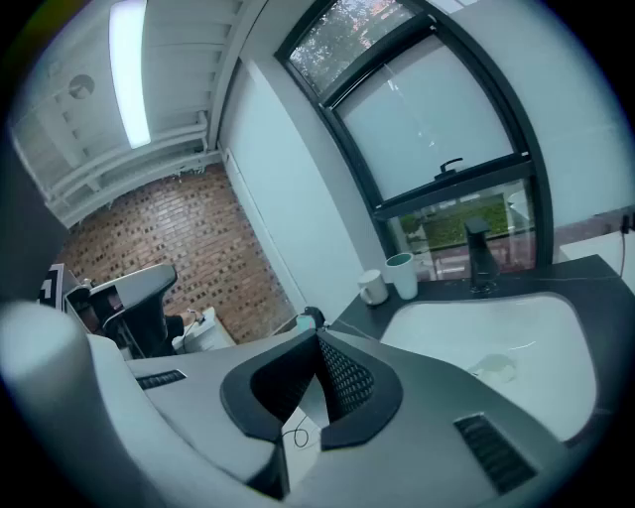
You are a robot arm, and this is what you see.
Judging by eye, point (358, 145) is 3.1 ft from the camera.
From the viewpoint of this photo, point (280, 245) is 5.5 ft away.
Along the camera's viewing axis, point (190, 236) is 5.2 ft out.
Point (246, 238) is at a depth of 6.6 ft.
